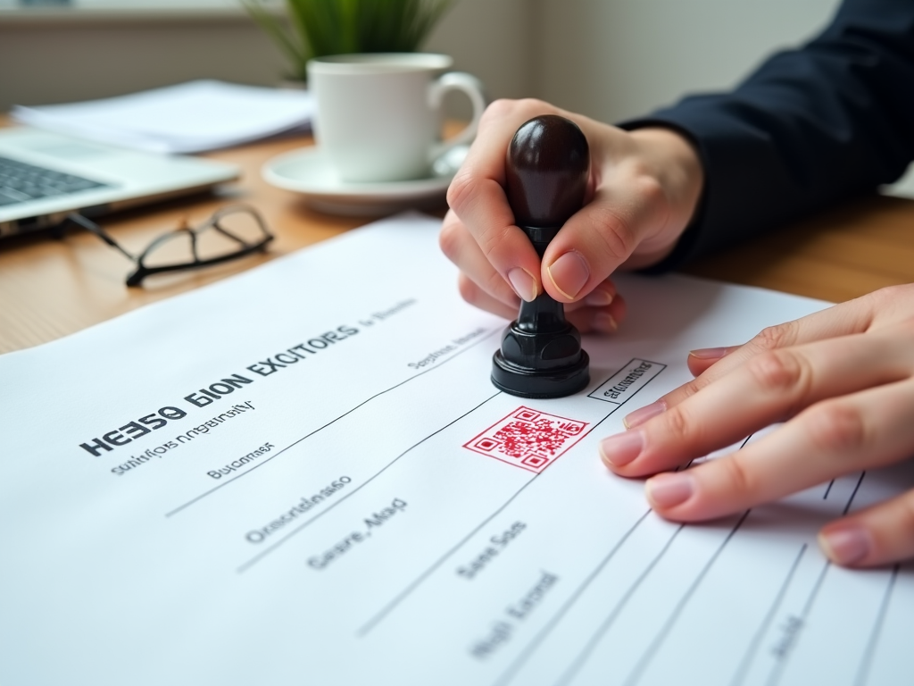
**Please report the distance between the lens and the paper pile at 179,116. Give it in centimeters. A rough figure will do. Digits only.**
90

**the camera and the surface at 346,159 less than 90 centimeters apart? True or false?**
True

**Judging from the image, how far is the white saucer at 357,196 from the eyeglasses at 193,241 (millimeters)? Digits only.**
113

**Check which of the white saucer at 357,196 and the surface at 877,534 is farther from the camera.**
white saucer at 357,196

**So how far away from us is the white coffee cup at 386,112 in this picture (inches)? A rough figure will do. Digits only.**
27

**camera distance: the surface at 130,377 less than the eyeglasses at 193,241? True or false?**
True

